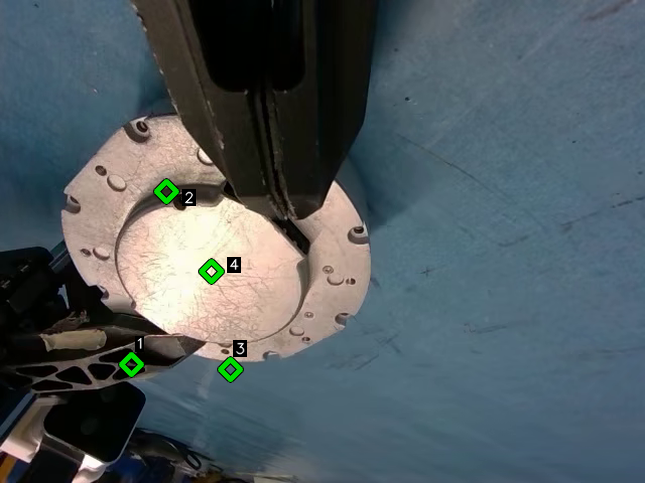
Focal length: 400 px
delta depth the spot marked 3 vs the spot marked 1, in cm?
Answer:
about 20 centimetres
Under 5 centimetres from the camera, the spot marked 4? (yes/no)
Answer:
no
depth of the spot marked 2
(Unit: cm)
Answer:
about 10 centimetres
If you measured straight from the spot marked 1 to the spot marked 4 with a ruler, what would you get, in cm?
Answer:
about 5 centimetres
